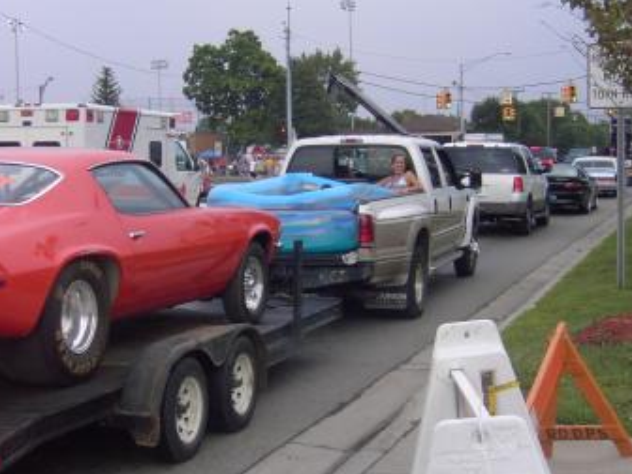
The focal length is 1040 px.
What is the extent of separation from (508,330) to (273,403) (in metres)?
3.06

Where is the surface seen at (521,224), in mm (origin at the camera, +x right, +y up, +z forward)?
(4255, 257, 21784)

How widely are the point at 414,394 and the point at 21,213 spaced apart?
11.6ft

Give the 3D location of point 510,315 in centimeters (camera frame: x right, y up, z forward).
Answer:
(211, -85, 1143)

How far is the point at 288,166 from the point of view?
12.3 metres

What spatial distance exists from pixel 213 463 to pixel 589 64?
20.8 ft

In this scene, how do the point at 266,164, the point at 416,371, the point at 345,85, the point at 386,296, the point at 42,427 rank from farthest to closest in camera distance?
the point at 266,164 → the point at 345,85 → the point at 386,296 → the point at 416,371 → the point at 42,427

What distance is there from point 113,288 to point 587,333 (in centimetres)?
454

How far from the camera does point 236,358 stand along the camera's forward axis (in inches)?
268

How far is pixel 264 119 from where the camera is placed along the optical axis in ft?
245

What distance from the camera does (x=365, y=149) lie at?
40.5 feet

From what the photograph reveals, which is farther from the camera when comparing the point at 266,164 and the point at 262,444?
the point at 266,164

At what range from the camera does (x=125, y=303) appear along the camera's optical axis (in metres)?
6.23

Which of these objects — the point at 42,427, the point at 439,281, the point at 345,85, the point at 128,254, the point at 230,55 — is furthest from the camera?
the point at 230,55

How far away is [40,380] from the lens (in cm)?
536

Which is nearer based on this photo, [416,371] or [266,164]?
[416,371]

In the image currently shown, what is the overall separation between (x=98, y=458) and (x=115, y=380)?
821 millimetres

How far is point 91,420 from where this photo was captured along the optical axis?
543 centimetres

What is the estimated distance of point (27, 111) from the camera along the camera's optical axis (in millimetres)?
19636

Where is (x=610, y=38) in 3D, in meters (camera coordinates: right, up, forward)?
(2.55, 1.72, 9.12)

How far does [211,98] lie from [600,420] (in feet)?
231

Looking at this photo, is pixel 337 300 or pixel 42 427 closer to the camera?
pixel 42 427

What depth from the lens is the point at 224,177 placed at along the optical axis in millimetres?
59210
